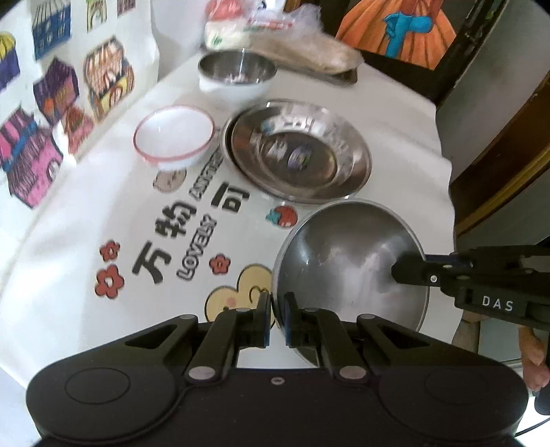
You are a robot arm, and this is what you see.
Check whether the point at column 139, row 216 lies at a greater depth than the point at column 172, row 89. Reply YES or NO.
NO.

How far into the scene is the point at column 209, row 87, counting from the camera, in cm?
26.7 centimeters.

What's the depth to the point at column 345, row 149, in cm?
29.4 centimeters.

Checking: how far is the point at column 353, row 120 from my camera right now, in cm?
35.9 centimeters.

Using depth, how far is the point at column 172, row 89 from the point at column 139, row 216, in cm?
22.5 centimeters.

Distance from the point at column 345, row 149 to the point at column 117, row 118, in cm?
31.1 centimeters.

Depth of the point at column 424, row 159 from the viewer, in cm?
35.5 centimeters.

